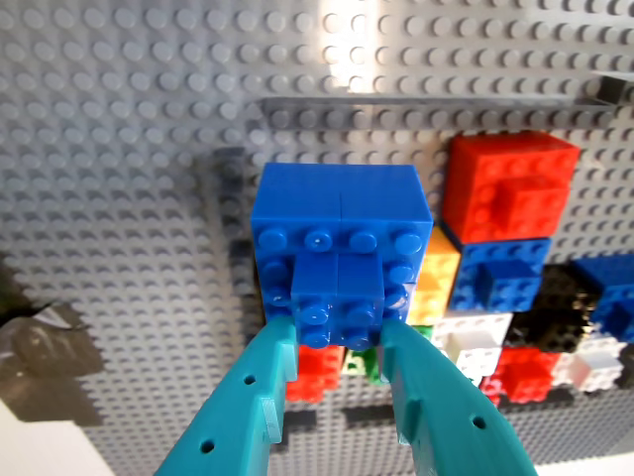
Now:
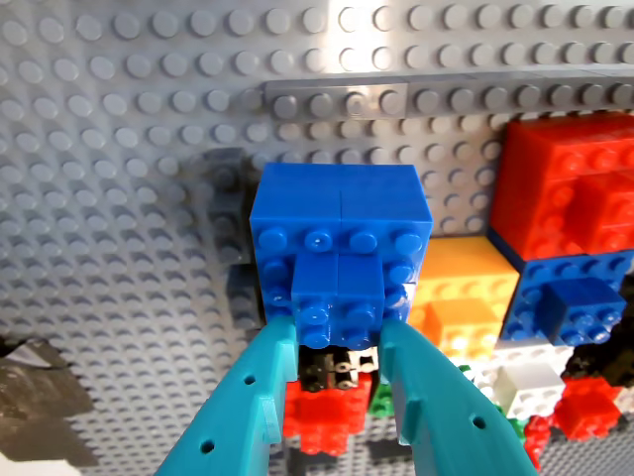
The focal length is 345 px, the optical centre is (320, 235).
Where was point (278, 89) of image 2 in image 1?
[275, 105]
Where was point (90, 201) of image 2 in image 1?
[119, 186]
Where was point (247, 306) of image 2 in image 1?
[244, 274]
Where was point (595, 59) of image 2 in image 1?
[520, 90]
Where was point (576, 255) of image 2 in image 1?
[501, 240]
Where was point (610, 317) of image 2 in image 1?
[530, 290]
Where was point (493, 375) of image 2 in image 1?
[444, 340]
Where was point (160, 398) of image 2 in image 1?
[163, 360]
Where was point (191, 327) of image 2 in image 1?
[194, 296]
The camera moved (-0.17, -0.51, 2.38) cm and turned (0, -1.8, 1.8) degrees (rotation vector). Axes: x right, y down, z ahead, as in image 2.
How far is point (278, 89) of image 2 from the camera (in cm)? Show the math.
Same point in image 1: (275, 105)
Lens distortion: small
Without the rotation = (275, 105) rotated by (0, 1.8, -1.8) degrees = (282, 107)
Disparity in y = 107 - 89 = 18 px
Pixels from centre = 107 - 235 = -128 px
Depth = (focal length * move down - pixels from centre * move ahead) / disparity = (345 * (-0.51) - (-128) * 2.38) / 18 = (-175.95 - (-304.64)) / 18 = 128.69 / 18 = 7.1 cm
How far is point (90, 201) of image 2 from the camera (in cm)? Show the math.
Same point in image 1: (119, 186)
Lens distortion: small
Without the rotation = (119, 186) rotated by (0, 1.8, -1.8) degrees = (132, 193)
Disparity in x = 132 - 90 = 42 px
Pixels from centre = 132 - 320 = -188 px
Depth = (focal length * move right - pixels from centre * move ahead) / disparity = (345 * (-0.17) - (-188) * 2.38) / 42 = (-58.65 - (-447.44)) / 42 = 388.79 / 42 = 9.3 cm
